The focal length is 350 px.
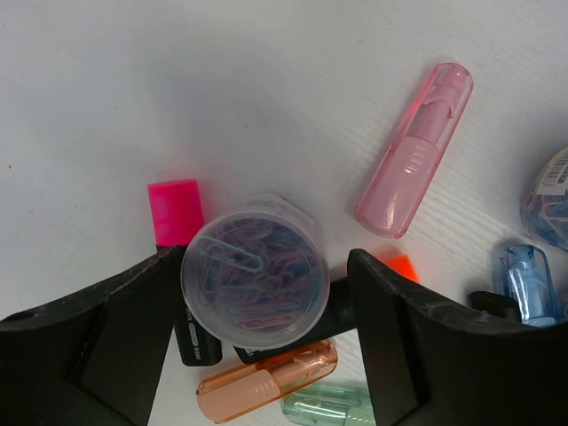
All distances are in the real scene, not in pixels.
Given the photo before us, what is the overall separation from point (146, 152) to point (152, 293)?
0.096m

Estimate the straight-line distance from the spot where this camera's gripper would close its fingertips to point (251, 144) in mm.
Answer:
62

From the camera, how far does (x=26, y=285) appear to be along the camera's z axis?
0.684 ft

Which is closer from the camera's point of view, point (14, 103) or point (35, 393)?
point (35, 393)

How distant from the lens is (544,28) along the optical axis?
15.7 cm

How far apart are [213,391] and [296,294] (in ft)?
0.328

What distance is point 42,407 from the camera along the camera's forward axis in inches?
2.61

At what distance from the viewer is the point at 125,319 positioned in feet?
0.313

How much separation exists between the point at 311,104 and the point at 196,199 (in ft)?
0.245

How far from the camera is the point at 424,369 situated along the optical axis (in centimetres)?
7.2

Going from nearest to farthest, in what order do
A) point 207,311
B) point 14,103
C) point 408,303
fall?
point 408,303
point 207,311
point 14,103

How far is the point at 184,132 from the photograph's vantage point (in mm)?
181

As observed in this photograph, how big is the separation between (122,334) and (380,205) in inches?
4.83

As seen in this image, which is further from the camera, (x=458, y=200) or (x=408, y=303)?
(x=458, y=200)

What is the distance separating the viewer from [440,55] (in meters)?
0.163

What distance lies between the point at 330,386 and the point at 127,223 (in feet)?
0.488

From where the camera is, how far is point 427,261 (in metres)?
0.182

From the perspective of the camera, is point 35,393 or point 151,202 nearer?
point 35,393

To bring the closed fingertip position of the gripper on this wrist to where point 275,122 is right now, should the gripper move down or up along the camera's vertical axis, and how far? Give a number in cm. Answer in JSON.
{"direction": "up", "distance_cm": 6.4}

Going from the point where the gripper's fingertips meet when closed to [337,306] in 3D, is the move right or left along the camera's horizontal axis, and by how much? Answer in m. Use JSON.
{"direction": "right", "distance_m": 0.036}

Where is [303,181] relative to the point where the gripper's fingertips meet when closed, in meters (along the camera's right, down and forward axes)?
(0.019, -0.035, 0.031)

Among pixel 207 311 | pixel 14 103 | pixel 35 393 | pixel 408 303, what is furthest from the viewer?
pixel 14 103

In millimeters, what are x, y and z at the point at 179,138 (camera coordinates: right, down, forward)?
(-51, -41, 182)

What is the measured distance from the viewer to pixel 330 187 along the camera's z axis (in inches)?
7.07

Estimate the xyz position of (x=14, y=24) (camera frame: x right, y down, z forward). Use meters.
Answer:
(-0.136, -0.100, 0.179)

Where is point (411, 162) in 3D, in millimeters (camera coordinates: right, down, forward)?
(62, -25, 161)

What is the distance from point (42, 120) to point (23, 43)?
1.54 inches
